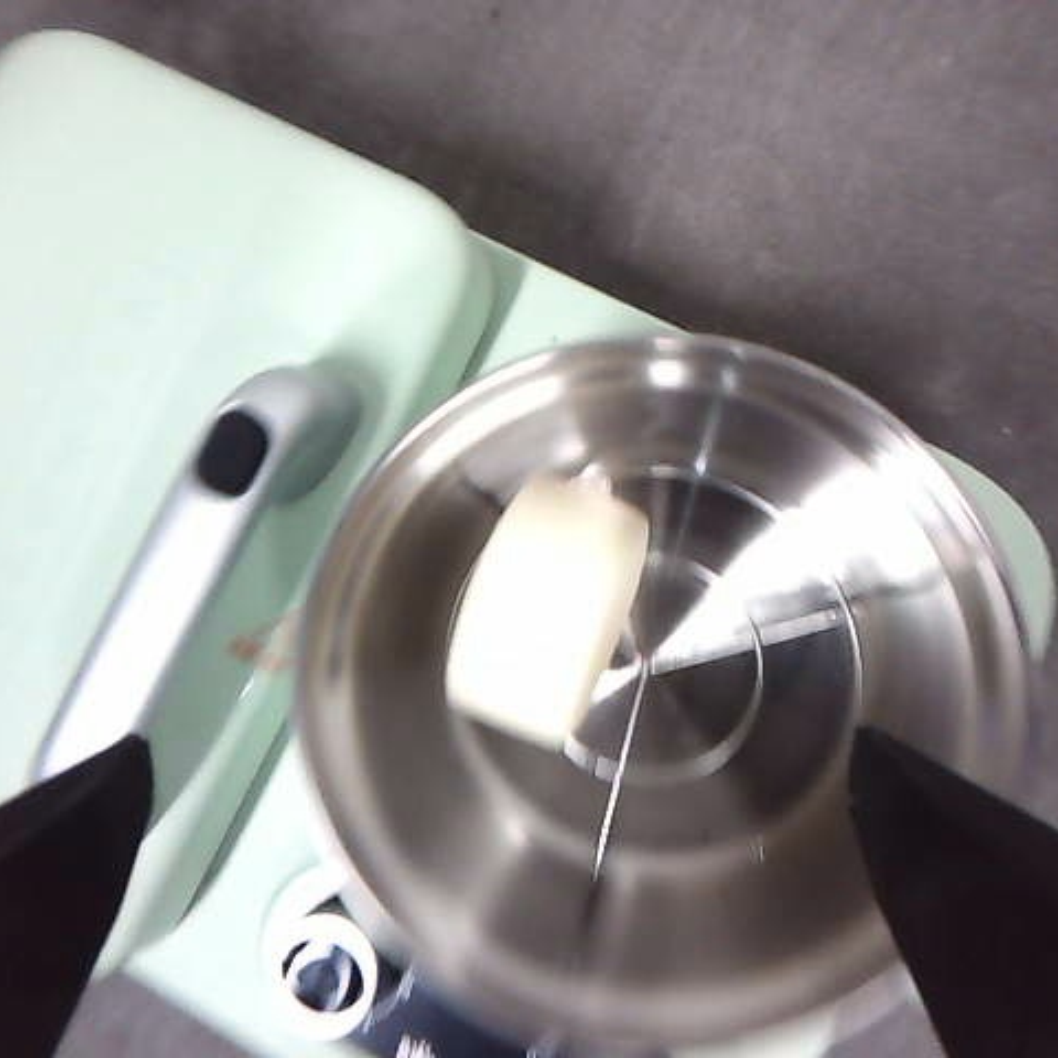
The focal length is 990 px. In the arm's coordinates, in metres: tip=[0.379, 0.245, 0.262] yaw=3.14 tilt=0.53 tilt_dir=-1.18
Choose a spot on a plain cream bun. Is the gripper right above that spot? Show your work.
Plain cream bun: at (536, 605)
Where the gripper would land: (620, 697)
Error right in the image ≈ -0.012 m
Error up in the image ≈ 0.023 m
Image right, in the arm's axes = (cos(yaw), sin(yaw)) = (cos(3.14), sin(3.14)) = (-1.000, 0.002)
Image up, in the arm's axes = (-sin(yaw), cos(yaw)) = (-0.002, -1.000)
Move = error right × image right + error up × image up = -0.012 × (-1.000, 0.002) + 0.023 × (-0.002, -1.000) = (0.012, -0.023) m
Goal = tip + move = (0.379, 0.245) + (0.012, -0.023) = (0.391, 0.222) m
Distance to move = √(0.012² + (-0.023)²) = 0.026 m
Lined up (within 0.02 m)? 0.026 ≥ 0.02, so no
